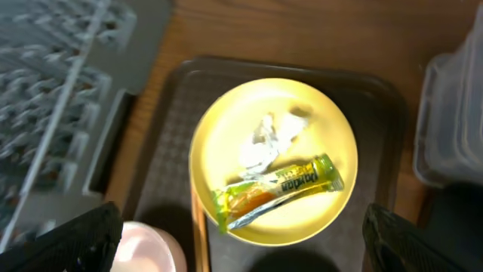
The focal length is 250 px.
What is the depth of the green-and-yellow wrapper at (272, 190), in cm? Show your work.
Physical size ≈ 14.8 cm
Edges: (209, 215), (335, 167)
Apparent size = sqrt((335 - 209)^2 + (215 - 167)^2) = 135 px
Depth = focal length * physical size / apparent size = 250 * 14.8 / 135 = 27.4 cm
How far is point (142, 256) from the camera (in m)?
0.299
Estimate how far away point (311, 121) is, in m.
0.282
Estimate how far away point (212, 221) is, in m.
0.291
